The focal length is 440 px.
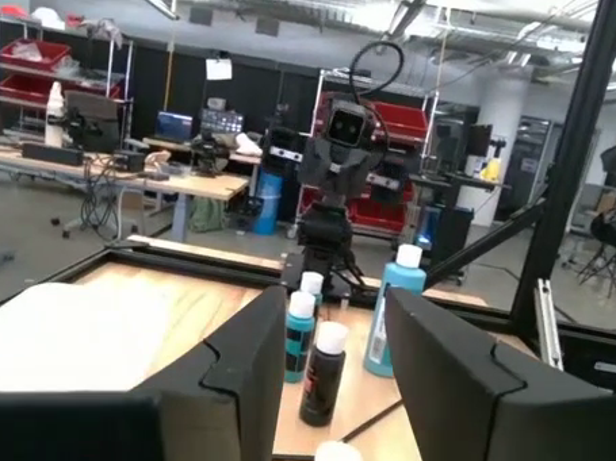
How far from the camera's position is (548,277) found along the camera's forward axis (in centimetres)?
73.1

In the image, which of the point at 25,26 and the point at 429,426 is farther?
the point at 25,26

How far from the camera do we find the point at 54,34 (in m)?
4.507

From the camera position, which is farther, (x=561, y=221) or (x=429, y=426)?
(x=561, y=221)

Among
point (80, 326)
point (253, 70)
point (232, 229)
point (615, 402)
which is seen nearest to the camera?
point (615, 402)

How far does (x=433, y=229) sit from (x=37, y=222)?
359.7 cm

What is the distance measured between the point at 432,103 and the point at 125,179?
3.717 m

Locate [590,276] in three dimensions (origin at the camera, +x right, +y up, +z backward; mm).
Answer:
(3248, -530, -5066)

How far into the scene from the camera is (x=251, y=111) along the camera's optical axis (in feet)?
15.260

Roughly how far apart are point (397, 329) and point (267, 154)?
0.491 m

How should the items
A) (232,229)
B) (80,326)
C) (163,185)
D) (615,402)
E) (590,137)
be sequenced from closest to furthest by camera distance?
(615,402), (80,326), (590,137), (163,185), (232,229)

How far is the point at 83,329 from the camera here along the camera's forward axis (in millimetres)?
397

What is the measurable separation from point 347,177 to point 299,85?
14.356ft

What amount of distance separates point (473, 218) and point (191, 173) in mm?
3171

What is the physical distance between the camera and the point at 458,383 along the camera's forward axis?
6.9 centimetres

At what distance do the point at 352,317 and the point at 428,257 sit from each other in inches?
145.02

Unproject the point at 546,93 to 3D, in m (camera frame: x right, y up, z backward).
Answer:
(2.702, 1.552, -5.013)

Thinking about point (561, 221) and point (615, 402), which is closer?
point (615, 402)

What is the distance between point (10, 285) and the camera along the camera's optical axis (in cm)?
244.3

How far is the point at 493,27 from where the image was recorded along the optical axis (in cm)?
498.0

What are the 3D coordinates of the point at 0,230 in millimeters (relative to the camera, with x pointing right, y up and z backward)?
(-2343, 0, -3262)

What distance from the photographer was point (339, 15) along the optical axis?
16.033 ft

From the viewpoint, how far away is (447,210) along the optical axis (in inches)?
163.91
